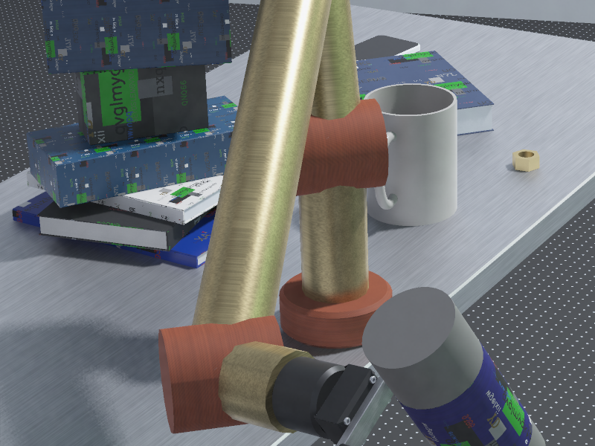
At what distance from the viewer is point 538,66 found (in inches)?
86.63

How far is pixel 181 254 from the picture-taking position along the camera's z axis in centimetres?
172.7

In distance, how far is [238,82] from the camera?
7.175ft

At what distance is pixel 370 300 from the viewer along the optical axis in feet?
5.153

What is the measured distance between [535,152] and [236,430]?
23.71 inches

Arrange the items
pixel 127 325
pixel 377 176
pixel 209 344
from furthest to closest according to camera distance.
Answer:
1. pixel 127 325
2. pixel 377 176
3. pixel 209 344

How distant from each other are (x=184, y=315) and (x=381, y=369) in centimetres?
59.4

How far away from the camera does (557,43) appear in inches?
89.58

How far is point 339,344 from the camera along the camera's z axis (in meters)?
1.561

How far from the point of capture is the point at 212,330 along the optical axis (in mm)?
1282

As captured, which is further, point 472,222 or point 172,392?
point 472,222

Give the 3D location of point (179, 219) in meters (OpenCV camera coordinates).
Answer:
(-0.111, -0.003, 1.735)

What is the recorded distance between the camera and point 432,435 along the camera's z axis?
1.100 metres

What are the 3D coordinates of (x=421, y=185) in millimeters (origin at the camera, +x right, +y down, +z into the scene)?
(120, -36, 1776)

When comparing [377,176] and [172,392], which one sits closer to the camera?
[172,392]

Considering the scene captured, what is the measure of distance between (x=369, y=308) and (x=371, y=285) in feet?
0.134

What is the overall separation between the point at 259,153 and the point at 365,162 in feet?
0.533
